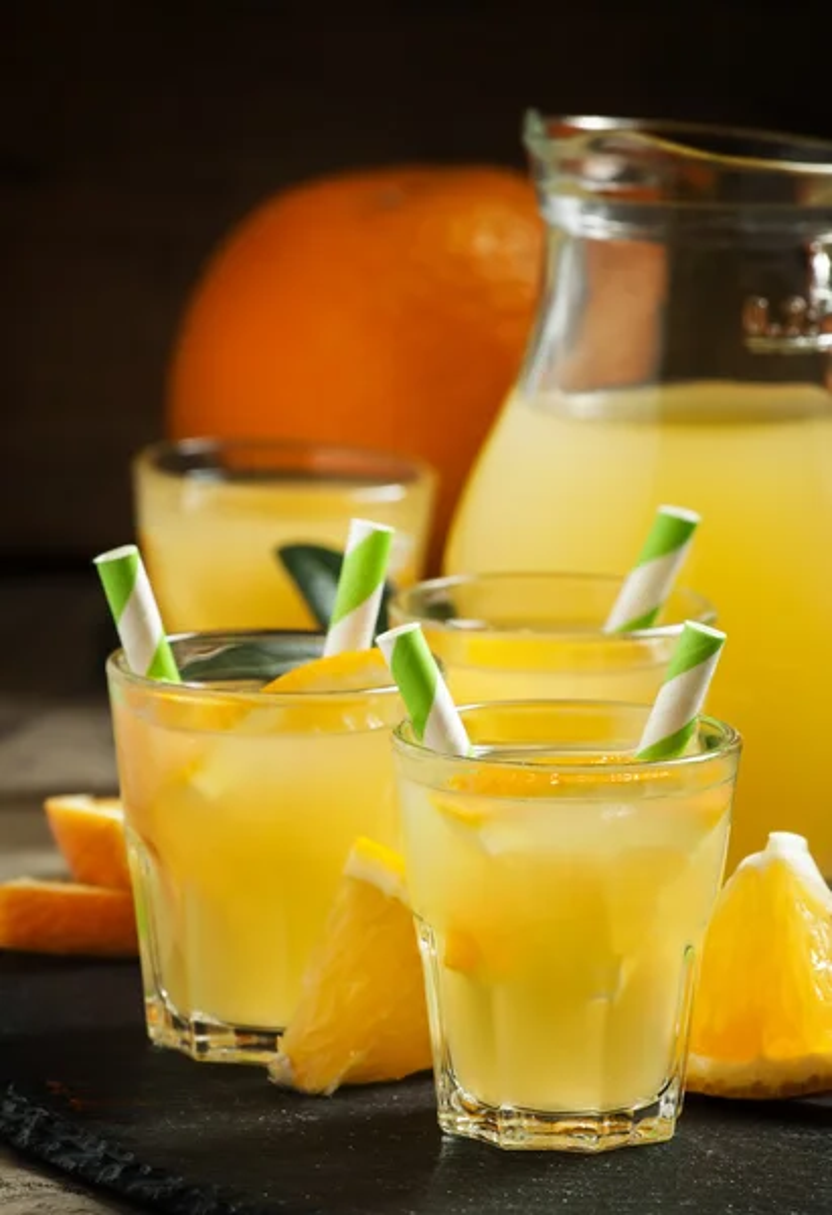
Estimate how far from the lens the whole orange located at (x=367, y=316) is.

92.0 cm

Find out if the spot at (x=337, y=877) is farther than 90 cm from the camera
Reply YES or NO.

NO

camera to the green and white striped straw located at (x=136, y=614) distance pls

61.7 cm

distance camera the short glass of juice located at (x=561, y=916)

56.7 cm

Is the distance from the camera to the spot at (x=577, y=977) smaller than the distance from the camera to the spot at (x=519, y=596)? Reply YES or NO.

YES

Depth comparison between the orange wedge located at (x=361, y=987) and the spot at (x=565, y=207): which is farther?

the spot at (x=565, y=207)

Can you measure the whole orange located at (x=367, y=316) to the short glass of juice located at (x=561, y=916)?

37.5 cm

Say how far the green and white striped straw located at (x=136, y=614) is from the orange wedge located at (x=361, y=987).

7.4 cm

